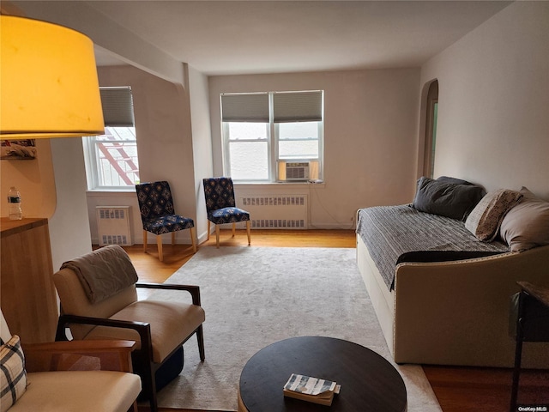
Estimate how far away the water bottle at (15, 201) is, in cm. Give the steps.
Opposite edges: (12, 186), (16, 219)
True size ~ 19.2 cm
Apparent size = sqrt((16 - 12)**2 + (219 - 186)**2) = 33 px
Focal length ~ 350 px
Depth = focal length * true size / apparent size = 350 * 19.2 / 33 = 203.6 cm
